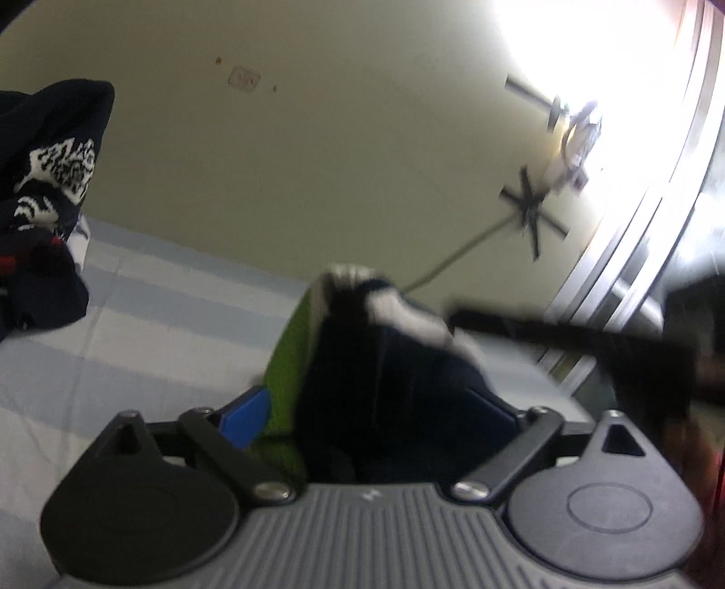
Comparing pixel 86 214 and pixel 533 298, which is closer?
pixel 86 214

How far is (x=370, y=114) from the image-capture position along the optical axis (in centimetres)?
36.8

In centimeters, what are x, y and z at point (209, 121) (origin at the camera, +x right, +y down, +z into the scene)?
(-17.8, -20.7, 30.2)

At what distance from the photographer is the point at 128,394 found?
164 millimetres

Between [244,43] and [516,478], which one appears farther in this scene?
[244,43]

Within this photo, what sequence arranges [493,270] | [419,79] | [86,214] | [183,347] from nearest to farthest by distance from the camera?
[183,347] → [86,214] → [419,79] → [493,270]

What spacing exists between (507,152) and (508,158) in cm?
1.1

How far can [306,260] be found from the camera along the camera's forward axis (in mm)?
452

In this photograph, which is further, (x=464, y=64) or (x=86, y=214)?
(x=464, y=64)

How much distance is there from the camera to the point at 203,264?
357 mm

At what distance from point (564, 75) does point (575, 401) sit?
0.658 m

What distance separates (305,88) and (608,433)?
402 millimetres

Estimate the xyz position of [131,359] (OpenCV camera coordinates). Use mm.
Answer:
(-161, 34, 187)

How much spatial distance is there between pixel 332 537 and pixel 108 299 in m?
0.271

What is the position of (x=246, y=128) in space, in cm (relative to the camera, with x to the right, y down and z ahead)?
(-13.8, -20.2, 32.4)

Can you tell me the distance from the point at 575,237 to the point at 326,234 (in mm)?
553

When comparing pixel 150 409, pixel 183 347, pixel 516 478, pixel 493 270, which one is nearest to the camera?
pixel 516 478

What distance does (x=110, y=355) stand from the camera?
0.582 feet

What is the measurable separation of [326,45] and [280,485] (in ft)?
1.341

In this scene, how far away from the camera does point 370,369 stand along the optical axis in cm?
11.8

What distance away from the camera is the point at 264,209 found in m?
0.390

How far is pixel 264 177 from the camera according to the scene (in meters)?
0.367

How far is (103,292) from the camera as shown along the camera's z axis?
0.718ft
